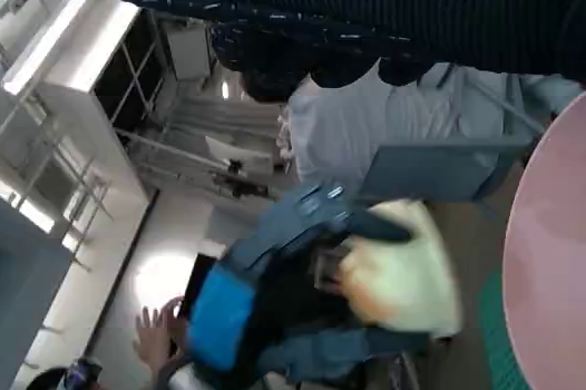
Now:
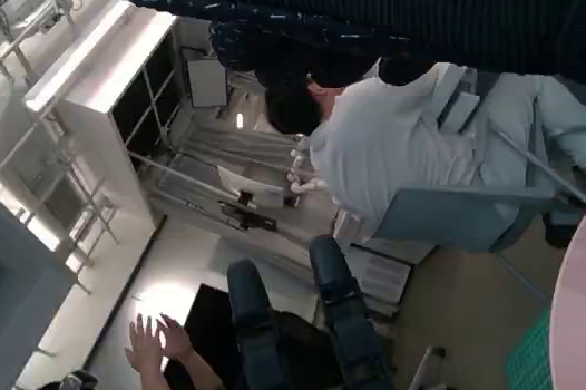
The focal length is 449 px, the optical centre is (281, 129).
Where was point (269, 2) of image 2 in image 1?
on the gripper
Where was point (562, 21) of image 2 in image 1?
on the gripper
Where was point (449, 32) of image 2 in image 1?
on the gripper
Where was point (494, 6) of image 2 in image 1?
on the gripper
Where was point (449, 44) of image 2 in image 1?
on the gripper
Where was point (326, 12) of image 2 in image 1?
on the gripper
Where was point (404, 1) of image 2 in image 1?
on the gripper
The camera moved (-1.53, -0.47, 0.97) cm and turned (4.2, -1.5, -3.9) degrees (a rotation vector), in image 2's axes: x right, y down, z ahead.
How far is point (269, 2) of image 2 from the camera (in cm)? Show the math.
In image 1: it moves with the camera, so can't triangulate
Depth ≈ 7.3 cm
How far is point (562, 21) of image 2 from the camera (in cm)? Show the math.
In image 1: it moves with the camera, so can't triangulate
Depth ≈ 5.9 cm
